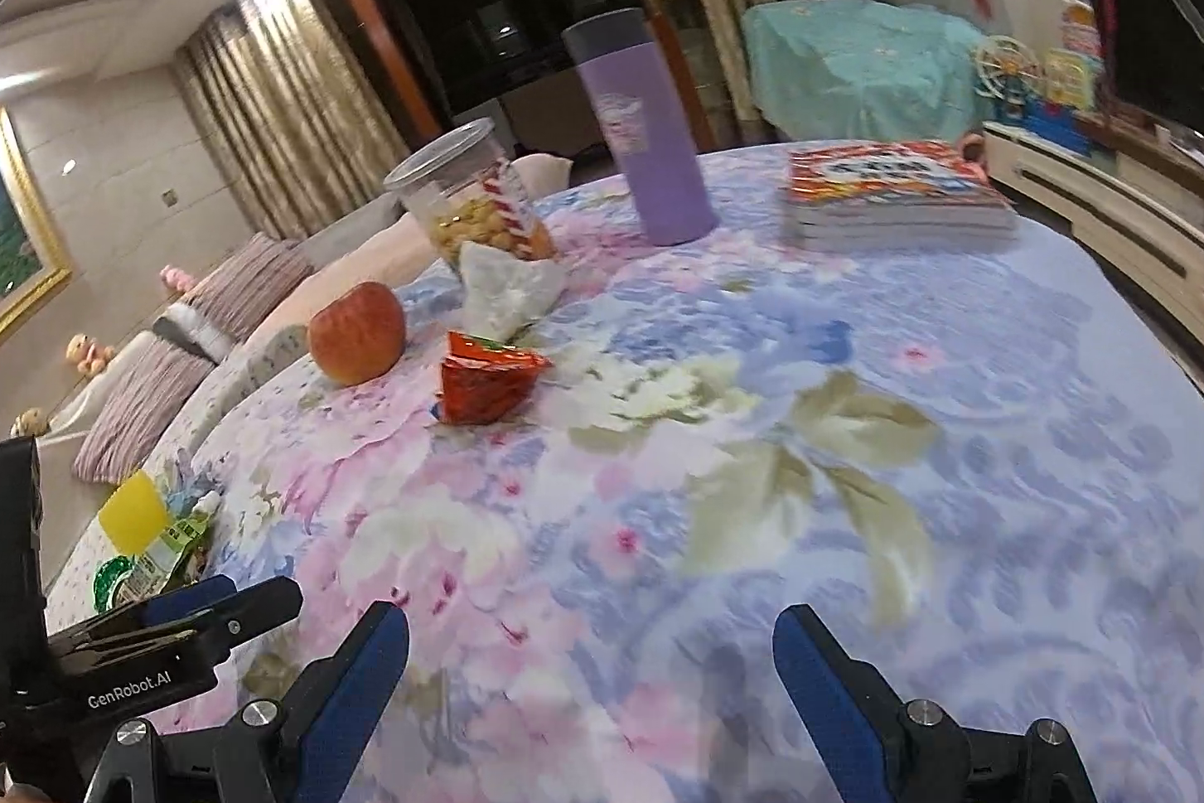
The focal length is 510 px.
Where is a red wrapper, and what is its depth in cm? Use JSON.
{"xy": [490, 380], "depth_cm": 26.0}
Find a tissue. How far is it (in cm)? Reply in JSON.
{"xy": [506, 287], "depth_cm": 33.6}
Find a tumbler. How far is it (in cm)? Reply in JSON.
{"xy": [643, 140], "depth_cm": 31.9}
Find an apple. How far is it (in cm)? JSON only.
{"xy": [357, 332], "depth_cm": 38.0}
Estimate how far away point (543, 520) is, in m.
0.209
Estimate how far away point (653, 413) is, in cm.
22.8
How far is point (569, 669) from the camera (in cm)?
15.8
